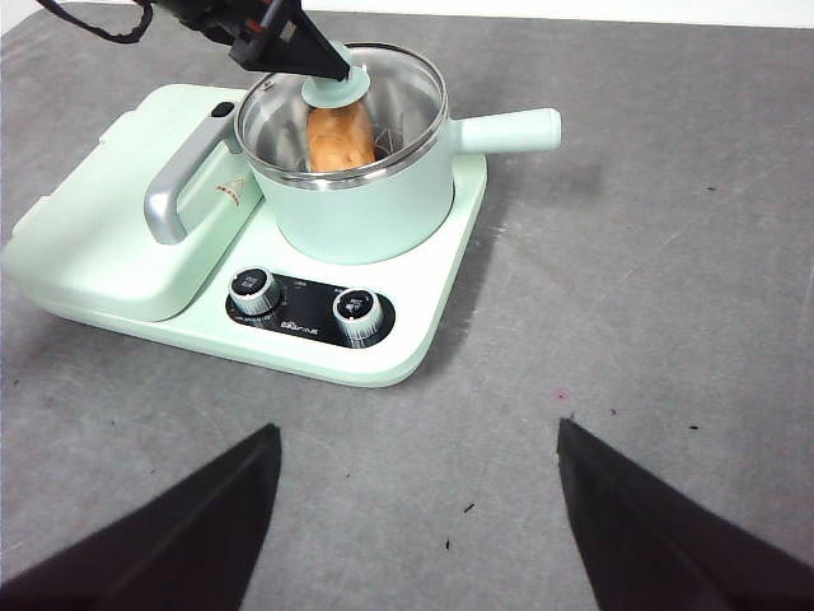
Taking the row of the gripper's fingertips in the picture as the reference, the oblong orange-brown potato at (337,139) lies above it.
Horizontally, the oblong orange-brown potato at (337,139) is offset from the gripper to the left.
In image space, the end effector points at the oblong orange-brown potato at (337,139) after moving up.
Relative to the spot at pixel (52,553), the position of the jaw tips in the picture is higher.
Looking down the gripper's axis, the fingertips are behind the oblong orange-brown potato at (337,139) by 324 mm.
